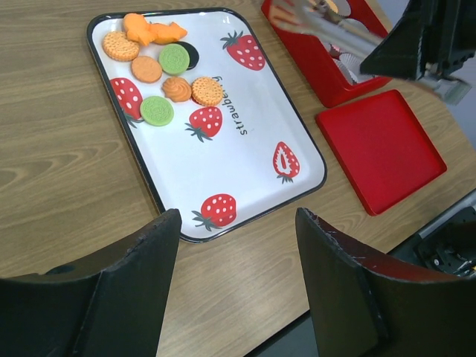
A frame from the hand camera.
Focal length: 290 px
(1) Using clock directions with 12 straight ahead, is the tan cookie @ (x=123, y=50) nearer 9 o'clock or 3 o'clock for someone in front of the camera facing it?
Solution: 3 o'clock
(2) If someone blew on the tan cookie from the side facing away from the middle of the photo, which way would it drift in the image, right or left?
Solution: Right
